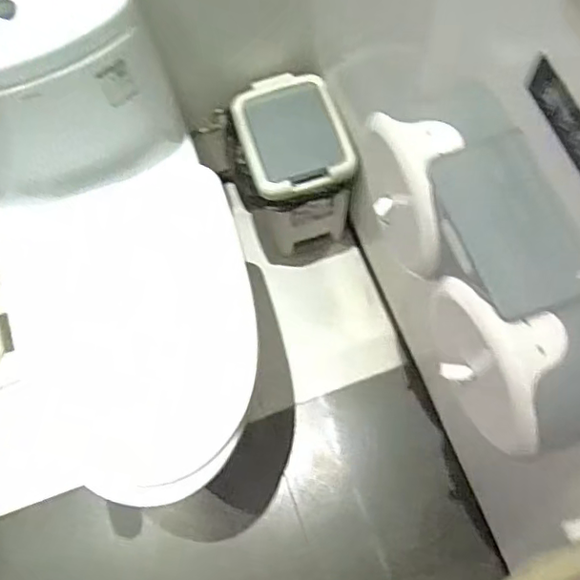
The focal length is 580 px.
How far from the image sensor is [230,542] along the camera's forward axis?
121.2cm

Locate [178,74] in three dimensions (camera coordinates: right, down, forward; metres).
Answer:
(-0.228, -0.441, 1.187)

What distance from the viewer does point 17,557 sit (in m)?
1.236

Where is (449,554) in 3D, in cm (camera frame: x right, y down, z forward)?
(31.2, 51.6, 112.9)

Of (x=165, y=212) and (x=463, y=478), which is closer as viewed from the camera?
(x=165, y=212)

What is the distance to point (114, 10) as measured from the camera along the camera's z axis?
796 mm

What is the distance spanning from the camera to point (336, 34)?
1108 mm

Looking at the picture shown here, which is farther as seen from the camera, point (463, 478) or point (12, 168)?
point (463, 478)

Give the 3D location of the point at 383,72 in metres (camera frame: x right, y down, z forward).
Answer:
(0.185, -0.426, 1.137)

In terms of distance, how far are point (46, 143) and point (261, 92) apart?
17.25 inches

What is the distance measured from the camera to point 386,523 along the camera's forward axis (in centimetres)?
119.3

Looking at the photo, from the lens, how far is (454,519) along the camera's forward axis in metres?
1.150

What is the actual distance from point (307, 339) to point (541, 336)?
86.6 cm

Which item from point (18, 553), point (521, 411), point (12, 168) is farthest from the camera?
point (18, 553)

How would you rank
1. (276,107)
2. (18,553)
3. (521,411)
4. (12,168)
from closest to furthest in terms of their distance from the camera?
(521,411) → (12,168) → (276,107) → (18,553)

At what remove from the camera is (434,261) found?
561 mm

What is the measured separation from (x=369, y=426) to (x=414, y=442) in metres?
0.099

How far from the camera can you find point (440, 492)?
1180 mm

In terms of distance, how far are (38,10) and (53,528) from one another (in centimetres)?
101.4

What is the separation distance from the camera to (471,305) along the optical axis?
0.509 metres

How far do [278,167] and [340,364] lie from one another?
46.0 centimetres

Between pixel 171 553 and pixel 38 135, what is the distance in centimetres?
89.2

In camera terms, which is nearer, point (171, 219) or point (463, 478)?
point (171, 219)
